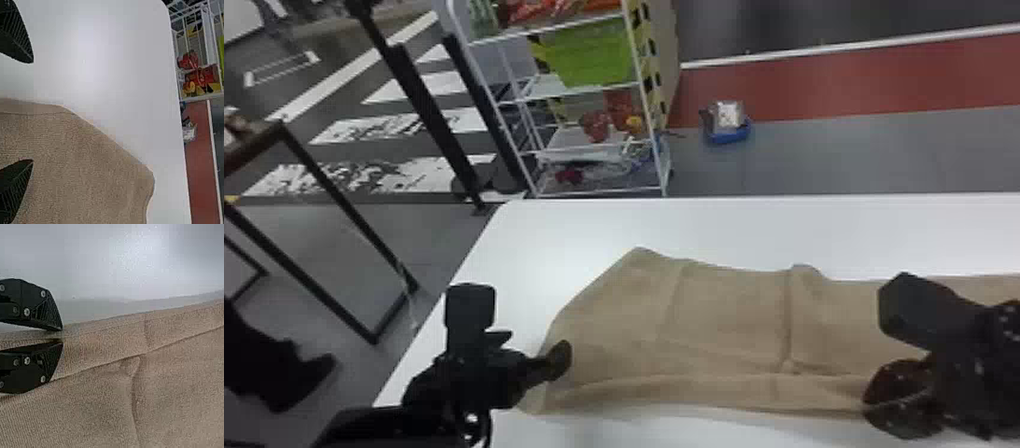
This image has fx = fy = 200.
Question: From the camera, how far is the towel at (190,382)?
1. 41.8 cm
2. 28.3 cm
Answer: 2. 28.3 cm

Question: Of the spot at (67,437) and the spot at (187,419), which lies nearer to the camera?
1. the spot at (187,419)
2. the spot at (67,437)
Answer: 2. the spot at (67,437)

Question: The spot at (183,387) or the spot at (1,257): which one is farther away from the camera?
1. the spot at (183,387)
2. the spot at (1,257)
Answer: 1. the spot at (183,387)

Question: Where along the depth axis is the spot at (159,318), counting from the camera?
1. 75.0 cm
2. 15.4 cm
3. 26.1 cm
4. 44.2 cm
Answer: 3. 26.1 cm

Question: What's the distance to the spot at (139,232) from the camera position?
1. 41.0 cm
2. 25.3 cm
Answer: 2. 25.3 cm

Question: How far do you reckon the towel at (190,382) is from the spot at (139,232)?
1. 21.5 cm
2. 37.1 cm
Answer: 1. 21.5 cm

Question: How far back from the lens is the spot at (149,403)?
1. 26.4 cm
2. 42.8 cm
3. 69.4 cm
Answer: 1. 26.4 cm

